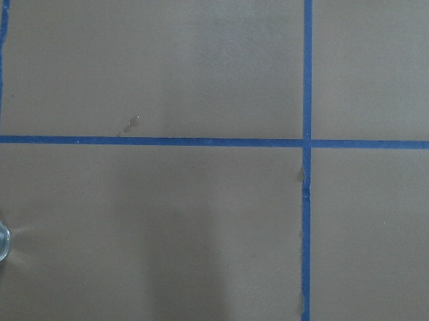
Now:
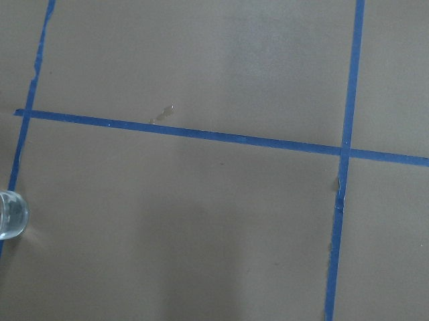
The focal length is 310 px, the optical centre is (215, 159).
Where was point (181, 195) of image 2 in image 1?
[157, 202]
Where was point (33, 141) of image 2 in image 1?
[4, 166]
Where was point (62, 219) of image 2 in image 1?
[44, 238]
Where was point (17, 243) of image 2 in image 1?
[3, 268]
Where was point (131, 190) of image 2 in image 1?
[108, 202]
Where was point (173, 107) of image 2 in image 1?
[138, 117]
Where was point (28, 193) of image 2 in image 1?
[6, 217]
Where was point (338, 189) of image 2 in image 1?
[303, 179]
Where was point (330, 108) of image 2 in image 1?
[288, 102]
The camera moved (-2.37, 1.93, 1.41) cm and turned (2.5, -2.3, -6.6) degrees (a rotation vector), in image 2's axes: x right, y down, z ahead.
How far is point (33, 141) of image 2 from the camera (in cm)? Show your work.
Match in image 1: (4, 166)
Lens distortion: small
With the camera's turn undone = (4, 166) rotated by (-2.5, 2.3, 6.6) degrees = (21, 156)
Shift in y = 156 - 141 = 15 px
Pixels from centre = 156 - 159 = -3 px
Depth = (focal length · move down - pixels from centre · move ahead) / shift = (310 · 1.93 - (-3) · 1.41) / 15 = (598.3 - (-4.23)) / 15 = 602.53 / 15 = 40.2 cm
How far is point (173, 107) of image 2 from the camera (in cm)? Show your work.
Match in image 1: (138, 117)
Lens distortion: small
With the camera's turn undone = (138, 117) rotated by (-2.5, 2.3, 6.6) degrees = (156, 123)
Shift in x = 156 - 173 = -17 px
Pixels from centre = 156 - 215 = -59 px
Depth = (focal length · move right - pixels from centre · move ahead) / shift = (310 · (-2.37) - (-59) · 1.41) / (-17) = (-734.7 - (-83.19)) / (-17) = -651.51 / (-17) = 38.3 cm
